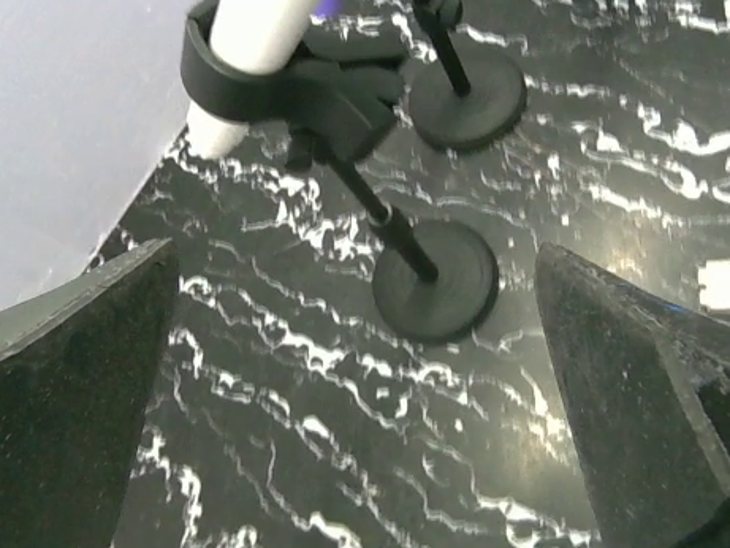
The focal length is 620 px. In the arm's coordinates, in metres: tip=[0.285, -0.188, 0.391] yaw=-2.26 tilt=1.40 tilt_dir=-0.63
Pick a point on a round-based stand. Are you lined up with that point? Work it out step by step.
Round-based stand: pixel (429, 312)
Going straight down, the gripper lands at: (534, 440)
Offset right in the image ≈ -0.074 m
Offset up in the image ≈ 0.104 m
Image right, in the arm's axes = (cos(yaw), sin(yaw)) = (cos(-2.26), sin(-2.26)) = (-0.636, -0.772)
Image up, in the arm's axes = (-sin(yaw), cos(yaw)) = (0.772, -0.636)
Move = offset right * image right + offset up * image up = -0.074 * (-0.636, -0.772) + 0.104 * (0.772, -0.636) = (0.127, -0.009) m
Goal = tip + move = (0.285, -0.188) + (0.127, -0.009) = (0.412, -0.197) m
Distance to move = sqrt(0.127^2 + (-0.009)^2) = 0.127 m
Lined up (within 0.02 m)? 0.127 >= 0.02, so no
